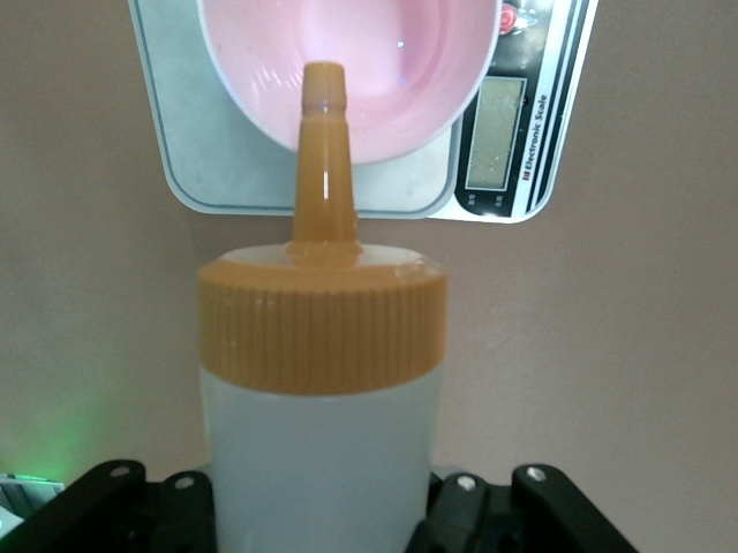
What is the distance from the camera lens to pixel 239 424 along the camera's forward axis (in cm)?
7.7

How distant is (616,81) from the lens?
22.2 cm

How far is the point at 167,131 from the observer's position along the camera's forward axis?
213 millimetres

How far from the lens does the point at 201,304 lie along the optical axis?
8.6cm

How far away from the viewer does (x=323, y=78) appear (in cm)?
16.4

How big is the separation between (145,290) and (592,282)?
0.293 m

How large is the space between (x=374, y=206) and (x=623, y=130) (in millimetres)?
138

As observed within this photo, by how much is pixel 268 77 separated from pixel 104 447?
38.0 cm

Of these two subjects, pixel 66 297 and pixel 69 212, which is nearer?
pixel 69 212

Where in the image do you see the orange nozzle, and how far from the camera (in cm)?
(324, 151), 12.8 cm

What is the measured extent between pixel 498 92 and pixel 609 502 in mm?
354

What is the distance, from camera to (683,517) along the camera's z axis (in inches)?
14.88

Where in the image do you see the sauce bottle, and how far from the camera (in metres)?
(321, 393), 0.073 metres

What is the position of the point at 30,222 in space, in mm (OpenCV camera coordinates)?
(-219, -36, 283)

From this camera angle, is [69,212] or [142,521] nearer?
[142,521]

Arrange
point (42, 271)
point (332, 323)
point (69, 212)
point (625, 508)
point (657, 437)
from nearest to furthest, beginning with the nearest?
point (332, 323) < point (69, 212) < point (42, 271) < point (657, 437) < point (625, 508)

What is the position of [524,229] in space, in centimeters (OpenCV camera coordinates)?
(9.0, -2.9, 26.3)

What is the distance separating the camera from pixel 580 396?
32.2 centimetres

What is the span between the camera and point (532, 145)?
0.723ft
